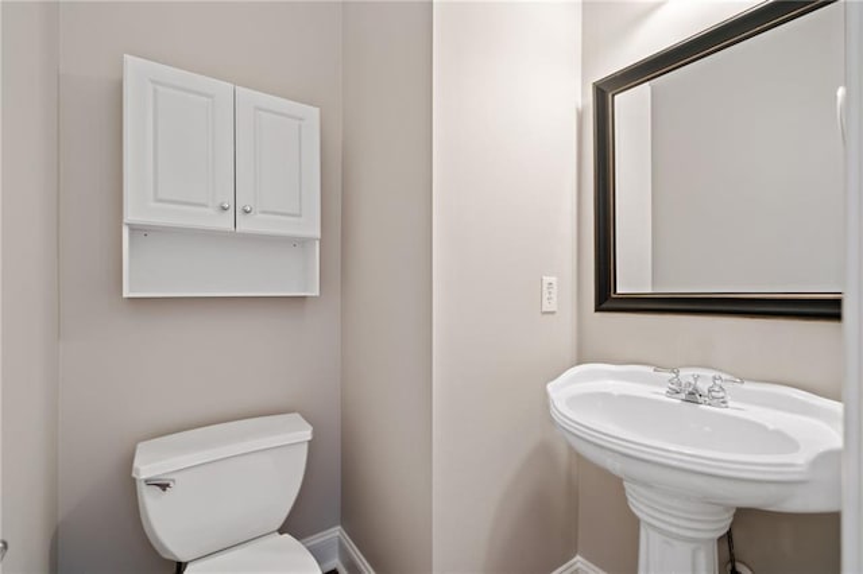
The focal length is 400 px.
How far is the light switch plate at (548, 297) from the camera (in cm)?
138.3
